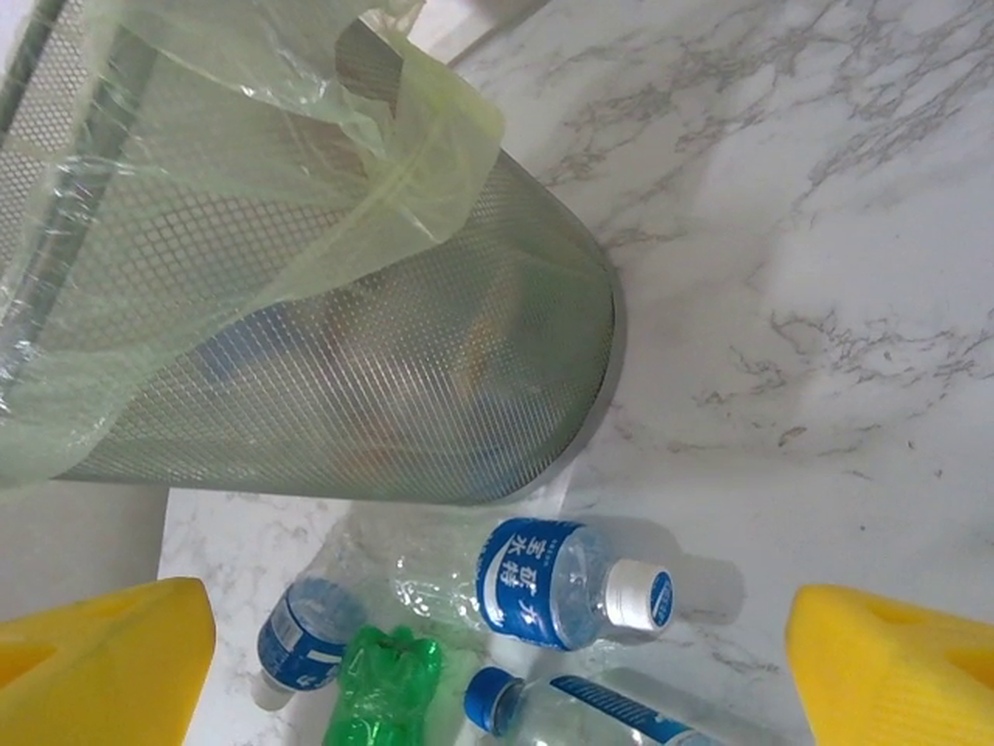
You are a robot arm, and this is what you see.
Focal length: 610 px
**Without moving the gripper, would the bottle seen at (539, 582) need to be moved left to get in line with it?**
Yes.

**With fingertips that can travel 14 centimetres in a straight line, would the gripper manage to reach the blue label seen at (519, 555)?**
No.

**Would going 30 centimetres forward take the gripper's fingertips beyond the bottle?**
Yes.

